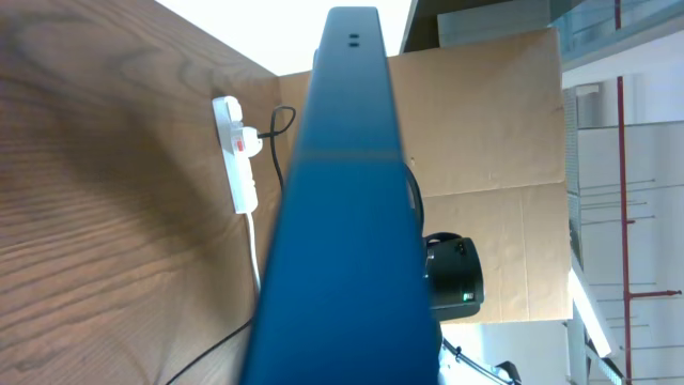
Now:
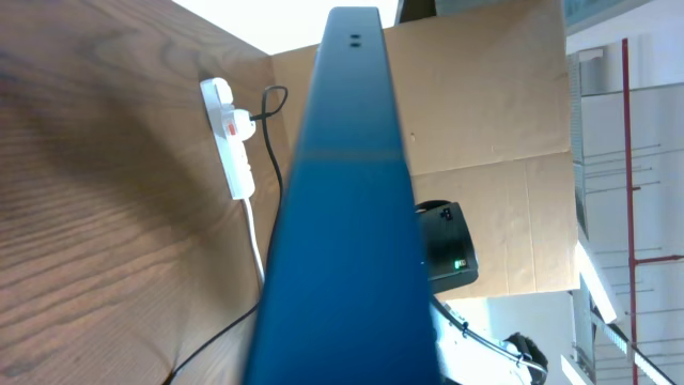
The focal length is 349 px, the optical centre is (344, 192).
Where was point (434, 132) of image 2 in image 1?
[433, 157]
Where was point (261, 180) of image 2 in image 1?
[263, 195]
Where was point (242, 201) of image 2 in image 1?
[244, 215]
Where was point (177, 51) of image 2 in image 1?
[194, 70]
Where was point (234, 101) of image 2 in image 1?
[243, 118]
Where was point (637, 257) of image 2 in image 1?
[632, 291]
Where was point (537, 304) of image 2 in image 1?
[531, 334]
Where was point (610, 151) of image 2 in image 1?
[605, 184]
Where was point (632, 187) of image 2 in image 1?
[626, 221]
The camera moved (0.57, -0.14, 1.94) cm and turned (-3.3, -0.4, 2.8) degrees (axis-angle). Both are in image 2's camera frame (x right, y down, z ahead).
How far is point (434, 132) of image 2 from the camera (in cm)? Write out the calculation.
Match in image 1: (433, 157)
Lens distortion: small
With the camera's turn undone = (433, 157) rotated by (3.3, 0.4, -2.8) degrees = (434, 132)
Shift in x = 434 - 434 = 0 px, too small to triangulate
Estimated depth ≈ 94.5 cm
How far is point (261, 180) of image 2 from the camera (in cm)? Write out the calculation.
Match in image 1: (263, 195)
Lens distortion: small
With the camera's turn undone = (263, 195) rotated by (3.3, 0.4, -2.8) degrees = (265, 179)
Shift in x = 265 - 261 = 4 px, too small to triangulate
Estimated depth ≈ 76.8 cm
